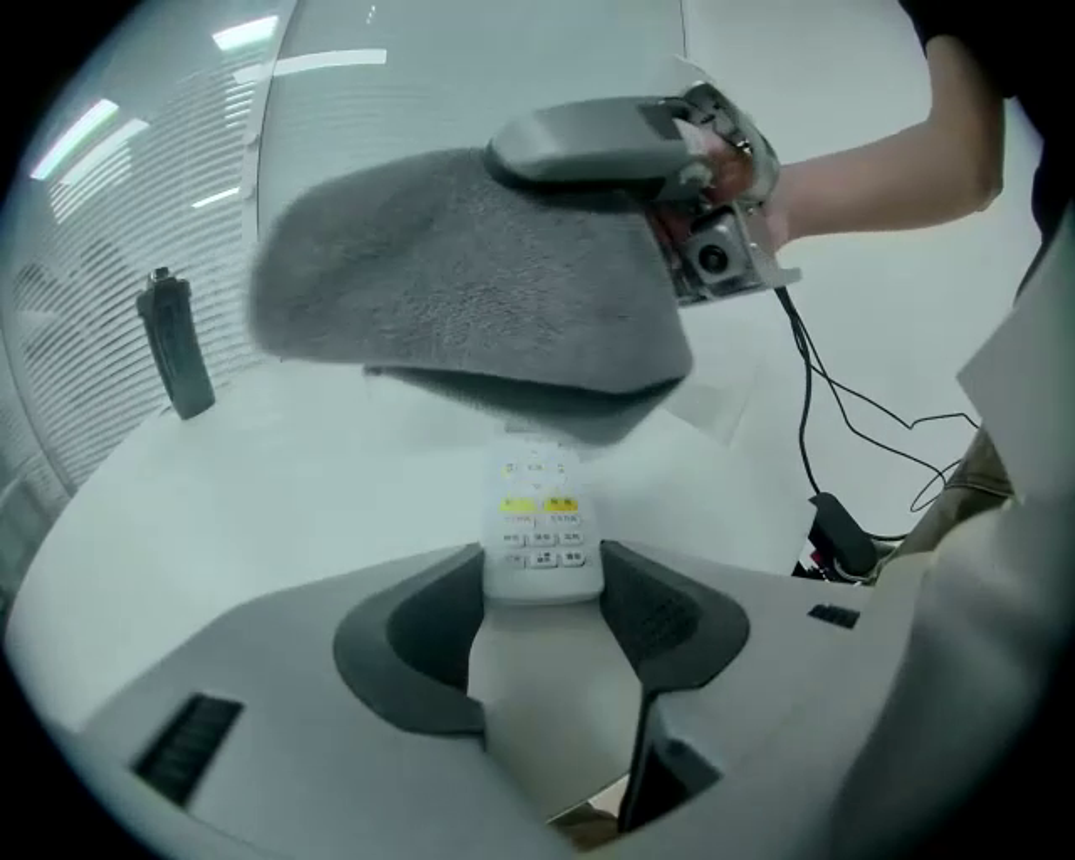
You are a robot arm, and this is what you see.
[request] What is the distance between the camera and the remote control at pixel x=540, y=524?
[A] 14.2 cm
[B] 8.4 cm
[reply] B
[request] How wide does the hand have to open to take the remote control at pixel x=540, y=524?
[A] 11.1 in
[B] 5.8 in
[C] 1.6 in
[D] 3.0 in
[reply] C
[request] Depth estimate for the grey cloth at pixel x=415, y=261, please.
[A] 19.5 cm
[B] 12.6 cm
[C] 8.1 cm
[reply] C
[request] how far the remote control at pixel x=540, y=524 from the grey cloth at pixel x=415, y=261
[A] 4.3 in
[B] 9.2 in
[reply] A
